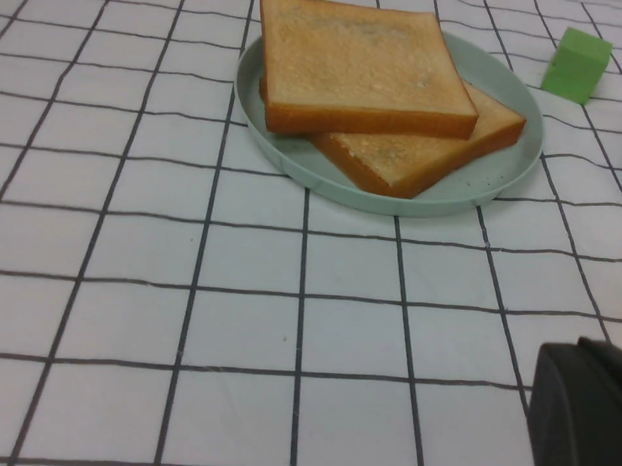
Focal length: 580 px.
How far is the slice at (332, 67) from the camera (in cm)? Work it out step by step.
Real size ≈ 11.1 cm
Edge pixels: (264, 66), (456, 70)
Size in the image = √((456 - 264)² + (70 - 66)²) = 192 px
Depth = focal length × real size / size in the image = 580 × 11.1 / 192 = 33.5 cm
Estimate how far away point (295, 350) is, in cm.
23.9
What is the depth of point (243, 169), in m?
0.306
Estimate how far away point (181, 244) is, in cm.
26.5
